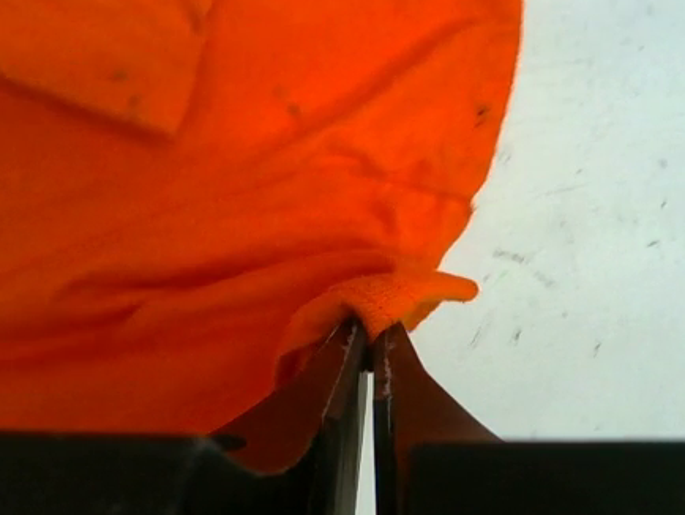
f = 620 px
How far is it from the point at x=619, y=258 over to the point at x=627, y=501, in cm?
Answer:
26.3 cm
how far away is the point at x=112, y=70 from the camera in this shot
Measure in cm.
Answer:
16.5 cm
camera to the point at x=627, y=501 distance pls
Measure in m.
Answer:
0.031 m
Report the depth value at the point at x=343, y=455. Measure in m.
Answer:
0.070 m
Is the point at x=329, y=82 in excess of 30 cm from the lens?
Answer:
no
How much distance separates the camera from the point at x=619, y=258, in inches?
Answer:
10.6 in
